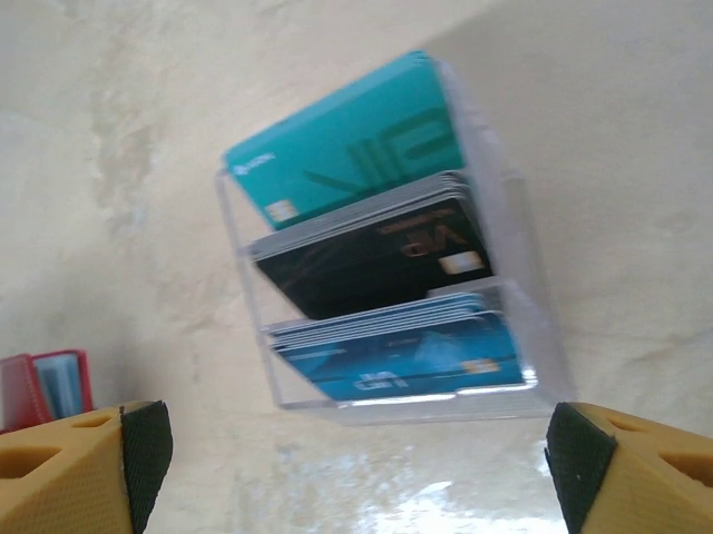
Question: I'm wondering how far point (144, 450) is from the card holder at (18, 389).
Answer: The distance is about 23.2 centimetres.

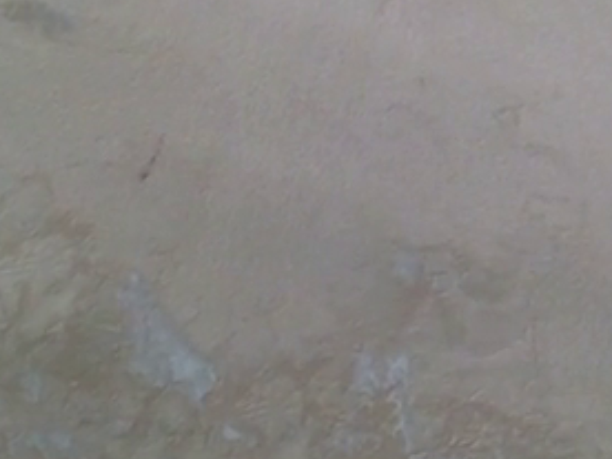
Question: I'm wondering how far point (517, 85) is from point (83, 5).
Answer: The distance is about 13.1 centimetres.

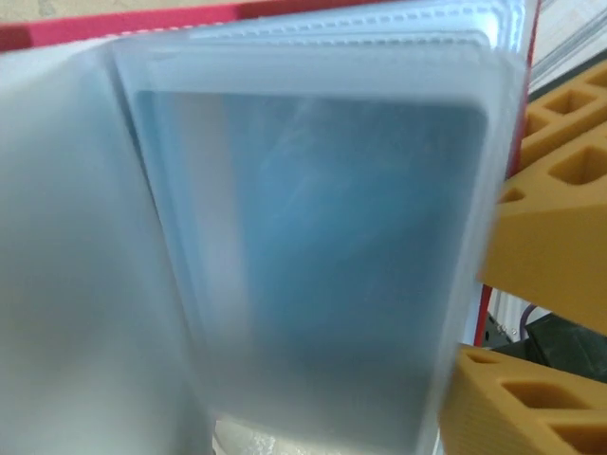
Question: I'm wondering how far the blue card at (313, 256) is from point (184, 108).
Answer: The distance is about 3.9 centimetres.

